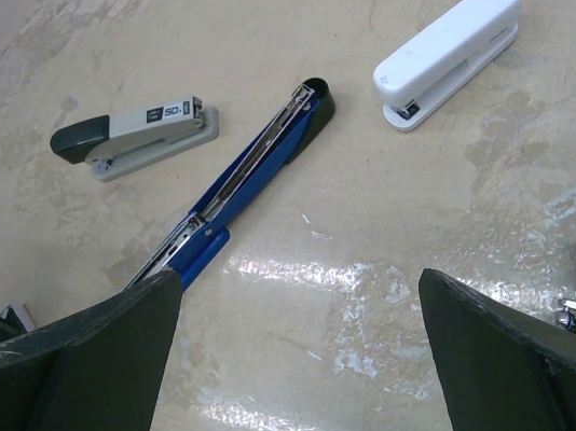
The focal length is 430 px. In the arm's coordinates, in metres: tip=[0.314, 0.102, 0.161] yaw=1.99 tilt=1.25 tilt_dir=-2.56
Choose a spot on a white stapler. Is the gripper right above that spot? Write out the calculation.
White stapler: at (416, 79)
Spot straight below the gripper: (400, 324)
Offset right in the picture ≈ 0.034 m
Offset up in the picture ≈ 0.141 m
Picture right, in the arm's axes = (cos(yaw), sin(yaw)) = (cos(1.99), sin(1.99)) = (-0.407, 0.913)
Picture up, in the arm's axes = (-sin(yaw), cos(yaw)) = (-0.913, -0.407)
Move = offset right × picture right + offset up × picture up = 0.034 × (-0.407, 0.913) + 0.141 × (-0.913, -0.407) = (-0.143, -0.026) m
New position = tip + move = (0.314, 0.102) + (-0.143, -0.026) = (0.171, 0.076) m
Distance to move = √((-0.143)² + (-0.026)²) = 0.145 m
Lined up (within 0.02 m)? 0.145 ≥ 0.02, so no
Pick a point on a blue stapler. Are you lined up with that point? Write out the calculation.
Blue stapler: at (196, 240)
Spot straight below the gripper: (400, 324)
Offset right in the picture ≈ -0.147 m
Offset up in the picture ≈ 0.068 m
Picture right, in the arm's axes = (cos(yaw), sin(yaw)) = (cos(1.99), sin(1.99)) = (-0.407, 0.913)
Picture up, in the arm's axes = (-sin(yaw), cos(yaw)) = (-0.913, -0.407)
Move = offset right × picture right + offset up × picture up = -0.147 × (-0.407, 0.913) + 0.068 × (-0.913, -0.407) = (-0.002, -0.162) m
New position = tip + move = (0.314, 0.102) + (-0.002, -0.162) = (0.312, -0.060) m
Distance to move = √((-0.002)² + (-0.162)²) = 0.162 m
Lined up (within 0.02 m)? 0.162 ≥ 0.02, so no
